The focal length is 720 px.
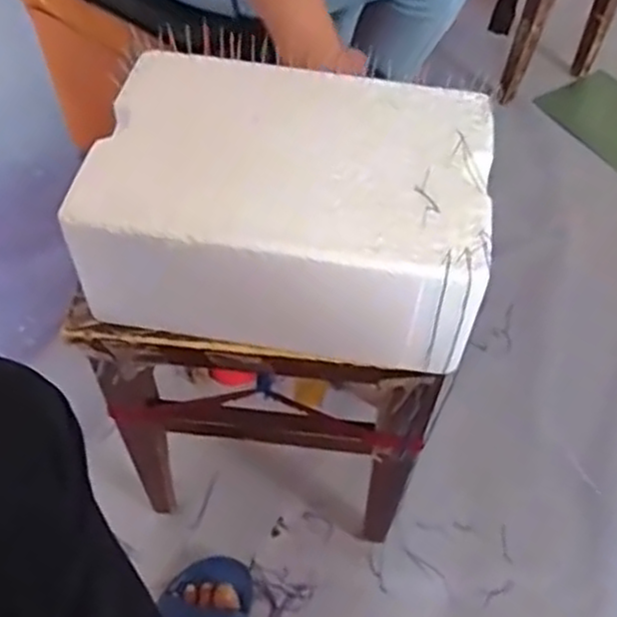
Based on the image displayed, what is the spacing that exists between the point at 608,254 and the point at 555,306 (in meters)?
0.135

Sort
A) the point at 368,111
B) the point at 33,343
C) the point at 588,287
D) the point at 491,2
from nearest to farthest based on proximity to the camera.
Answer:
the point at 368,111, the point at 33,343, the point at 588,287, the point at 491,2

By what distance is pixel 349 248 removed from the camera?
48.6 centimetres

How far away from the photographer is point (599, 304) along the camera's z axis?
1.140 m

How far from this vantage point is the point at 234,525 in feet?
2.991

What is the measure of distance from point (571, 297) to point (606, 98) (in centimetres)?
49.2

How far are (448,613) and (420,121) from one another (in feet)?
1.944

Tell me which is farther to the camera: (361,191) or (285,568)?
(285,568)

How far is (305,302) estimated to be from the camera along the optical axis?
73.8 cm

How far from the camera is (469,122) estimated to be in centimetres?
55.6

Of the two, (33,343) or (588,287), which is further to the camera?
(588,287)

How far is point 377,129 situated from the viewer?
549 millimetres

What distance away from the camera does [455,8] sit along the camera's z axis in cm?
100.6

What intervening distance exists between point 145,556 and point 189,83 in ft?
1.921

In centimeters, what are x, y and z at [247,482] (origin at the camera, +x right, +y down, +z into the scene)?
(-7.8, 22.4, 93.9)

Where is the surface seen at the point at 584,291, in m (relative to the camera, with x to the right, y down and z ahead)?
(0.441, -0.028, 1.148)

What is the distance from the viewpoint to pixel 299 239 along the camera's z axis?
0.489 meters

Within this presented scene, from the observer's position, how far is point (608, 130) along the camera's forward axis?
1357mm

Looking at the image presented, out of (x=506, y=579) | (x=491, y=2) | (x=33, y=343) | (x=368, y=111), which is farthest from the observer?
(x=491, y=2)

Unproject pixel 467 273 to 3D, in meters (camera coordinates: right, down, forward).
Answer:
(0.105, -0.024, 0.475)

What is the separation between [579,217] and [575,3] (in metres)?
0.446

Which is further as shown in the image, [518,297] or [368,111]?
[518,297]

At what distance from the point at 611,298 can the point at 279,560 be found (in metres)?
0.654
